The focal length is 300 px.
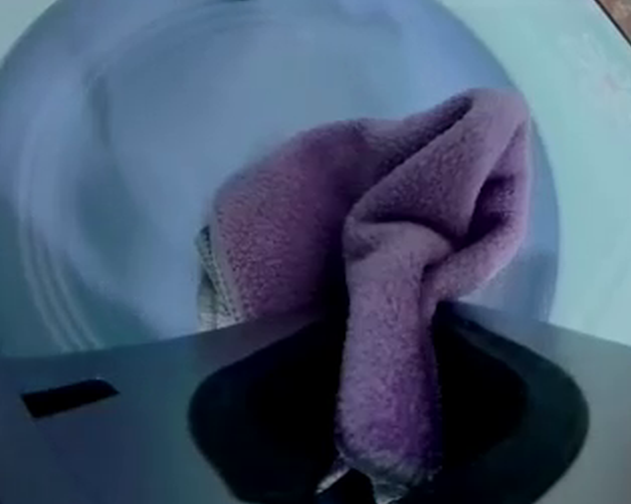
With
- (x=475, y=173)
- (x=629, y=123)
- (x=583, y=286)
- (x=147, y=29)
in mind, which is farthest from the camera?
(x=629, y=123)

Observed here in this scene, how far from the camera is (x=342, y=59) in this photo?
0.14m

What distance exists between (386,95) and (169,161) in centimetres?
10.9

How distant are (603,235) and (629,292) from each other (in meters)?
0.05

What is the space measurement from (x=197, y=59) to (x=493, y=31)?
8.71 inches

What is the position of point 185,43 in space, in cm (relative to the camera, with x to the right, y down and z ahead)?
(-6.9, -9.3, 12.4)

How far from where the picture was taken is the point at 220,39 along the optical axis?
12.7 centimetres

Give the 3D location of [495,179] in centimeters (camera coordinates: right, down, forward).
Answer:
(5.9, -2.1, 8.8)

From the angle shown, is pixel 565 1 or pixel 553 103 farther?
pixel 565 1

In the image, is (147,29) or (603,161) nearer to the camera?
(147,29)

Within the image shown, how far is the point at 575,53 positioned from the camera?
0.609 feet

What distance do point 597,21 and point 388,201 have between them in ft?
1.52

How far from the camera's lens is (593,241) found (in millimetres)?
156

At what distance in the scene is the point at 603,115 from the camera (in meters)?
0.18

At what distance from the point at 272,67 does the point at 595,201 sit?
0.24 meters

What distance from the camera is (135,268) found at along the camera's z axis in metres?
0.12

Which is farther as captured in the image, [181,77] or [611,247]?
[611,247]

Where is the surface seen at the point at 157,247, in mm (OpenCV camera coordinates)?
(-61, 1, 120)

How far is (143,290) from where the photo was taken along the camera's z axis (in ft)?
0.39

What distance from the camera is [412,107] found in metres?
0.14

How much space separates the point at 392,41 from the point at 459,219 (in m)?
0.12

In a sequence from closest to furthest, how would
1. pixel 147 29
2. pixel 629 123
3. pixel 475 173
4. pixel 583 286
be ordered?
pixel 475 173
pixel 147 29
pixel 583 286
pixel 629 123

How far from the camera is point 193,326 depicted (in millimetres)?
124
